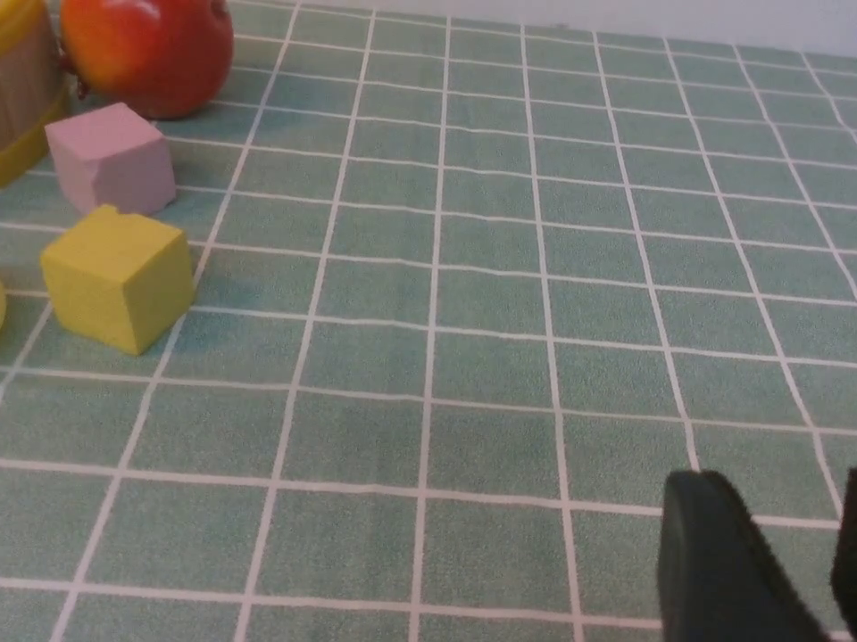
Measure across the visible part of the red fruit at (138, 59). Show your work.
Actual span ≈ 7.6 cm
Edge pixels: (63, 59), (231, 59)
Span in the image = 231 - 63 = 168 px
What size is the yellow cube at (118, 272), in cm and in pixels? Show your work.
Actual span ≈ 4.8 cm
Edge pixels: (93, 338), (141, 216)
Span in the image = sqrt((141 - 93)^2 + (338 - 216)^2) = 131 px
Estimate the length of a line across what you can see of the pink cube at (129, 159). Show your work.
Actual span ≈ 4.8 cm
Edge pixels: (58, 178), (168, 149)
Span in the image = sqrt((168 - 58)^2 + (178 - 149)^2) = 114 px
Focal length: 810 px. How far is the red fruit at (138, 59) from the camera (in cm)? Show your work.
Distance = focal length * actual span / span in the image = 810 * 7.6 / 168 = 36.6 cm
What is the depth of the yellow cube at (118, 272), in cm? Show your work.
Distance = focal length * actual span / span in the image = 810 * 4.8 / 131 = 29.7 cm
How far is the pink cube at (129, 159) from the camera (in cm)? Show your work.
Distance = focal length * actual span / span in the image = 810 * 4.8 / 114 = 34.1 cm
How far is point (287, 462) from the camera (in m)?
0.269
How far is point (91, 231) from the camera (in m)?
0.289
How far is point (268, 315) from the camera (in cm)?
31.8
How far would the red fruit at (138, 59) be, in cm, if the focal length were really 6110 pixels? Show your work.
Distance = focal length * actual span / span in the image = 6110 * 7.6 / 168 = 276.4 cm
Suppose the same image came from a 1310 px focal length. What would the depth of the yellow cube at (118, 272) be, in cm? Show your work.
Distance = focal length * actual span / span in the image = 1310 * 4.8 / 131 = 48.0 cm
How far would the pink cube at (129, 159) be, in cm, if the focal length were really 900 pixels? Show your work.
Distance = focal length * actual span / span in the image = 900 * 4.8 / 114 = 37.9 cm
